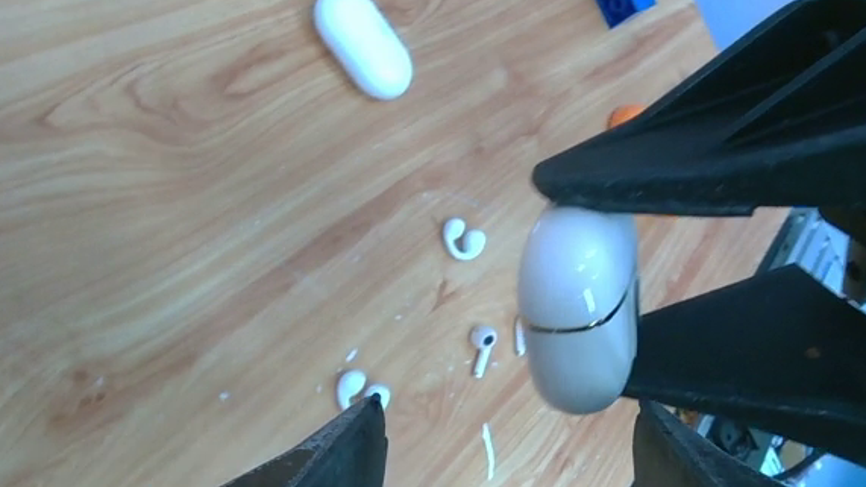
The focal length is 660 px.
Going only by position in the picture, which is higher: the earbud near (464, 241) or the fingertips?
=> The earbud near (464, 241)
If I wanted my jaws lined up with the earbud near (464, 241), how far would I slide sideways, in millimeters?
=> Left by 31 millimeters
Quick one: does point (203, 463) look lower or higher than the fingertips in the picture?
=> Lower
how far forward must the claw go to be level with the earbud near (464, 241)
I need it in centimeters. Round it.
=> 22 centimeters
